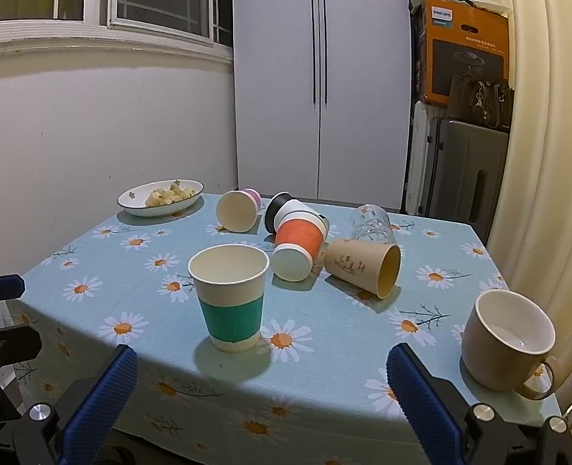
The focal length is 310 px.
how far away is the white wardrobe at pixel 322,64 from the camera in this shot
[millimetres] 1530
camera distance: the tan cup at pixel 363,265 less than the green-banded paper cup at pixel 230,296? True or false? False.
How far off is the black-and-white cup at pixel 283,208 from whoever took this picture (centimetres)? 50.2
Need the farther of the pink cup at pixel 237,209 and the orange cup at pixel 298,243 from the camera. pink cup
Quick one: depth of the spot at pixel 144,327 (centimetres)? 31.9
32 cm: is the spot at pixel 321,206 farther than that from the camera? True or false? True.
